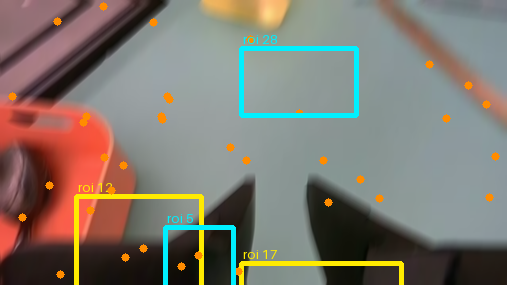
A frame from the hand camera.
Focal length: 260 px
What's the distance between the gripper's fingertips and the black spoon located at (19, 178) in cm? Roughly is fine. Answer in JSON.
{"result_cm": 23}

